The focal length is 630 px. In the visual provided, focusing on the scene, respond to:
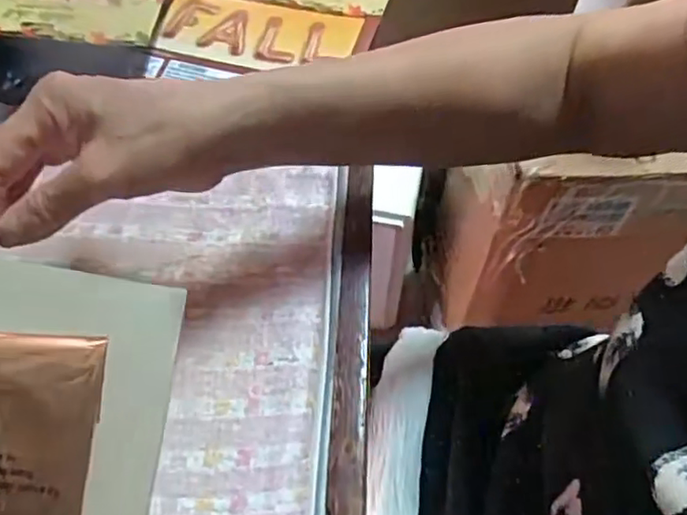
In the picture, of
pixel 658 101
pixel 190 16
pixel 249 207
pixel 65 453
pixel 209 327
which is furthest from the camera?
pixel 190 16

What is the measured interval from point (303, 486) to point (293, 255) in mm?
145

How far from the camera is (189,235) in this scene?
43.2 centimetres

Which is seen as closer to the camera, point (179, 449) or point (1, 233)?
point (1, 233)

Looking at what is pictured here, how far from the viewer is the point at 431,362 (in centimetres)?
54.0

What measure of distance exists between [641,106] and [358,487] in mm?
261

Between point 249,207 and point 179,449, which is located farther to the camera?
point 249,207

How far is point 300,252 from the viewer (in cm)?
42.2

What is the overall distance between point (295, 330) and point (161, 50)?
0.267 m

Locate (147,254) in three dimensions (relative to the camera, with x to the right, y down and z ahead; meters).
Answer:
(-0.132, -0.002, 0.425)

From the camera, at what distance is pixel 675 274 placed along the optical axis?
0.284 metres

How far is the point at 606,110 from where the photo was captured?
36.4 cm

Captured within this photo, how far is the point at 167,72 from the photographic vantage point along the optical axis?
50.1 cm

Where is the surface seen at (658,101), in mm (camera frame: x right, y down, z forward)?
(176, -88, 355)

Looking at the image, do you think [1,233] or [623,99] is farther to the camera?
[623,99]

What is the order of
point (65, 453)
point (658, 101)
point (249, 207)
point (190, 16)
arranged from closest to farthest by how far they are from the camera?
point (65, 453) → point (658, 101) → point (249, 207) → point (190, 16)

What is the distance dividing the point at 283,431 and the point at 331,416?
0.030 metres

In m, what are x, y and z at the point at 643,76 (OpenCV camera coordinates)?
(0.165, -0.100, 0.350)

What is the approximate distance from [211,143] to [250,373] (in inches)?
5.77

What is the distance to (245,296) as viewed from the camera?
1.335ft

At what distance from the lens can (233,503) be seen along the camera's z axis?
13.52 inches

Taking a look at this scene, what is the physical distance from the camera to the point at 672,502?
8.99 inches

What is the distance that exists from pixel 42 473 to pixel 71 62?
332 millimetres
